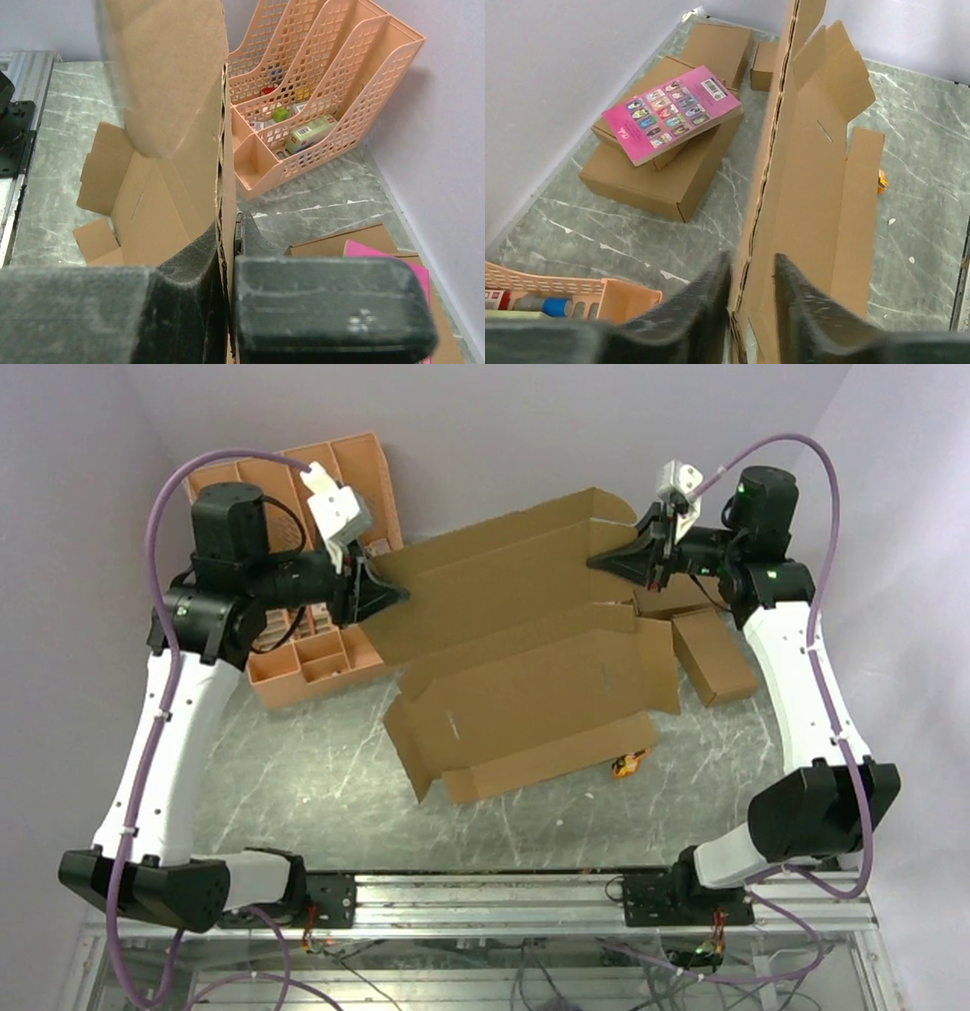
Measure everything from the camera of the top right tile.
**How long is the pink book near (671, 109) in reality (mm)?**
201 millimeters.

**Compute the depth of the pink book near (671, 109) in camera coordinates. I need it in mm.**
575 millimeters.

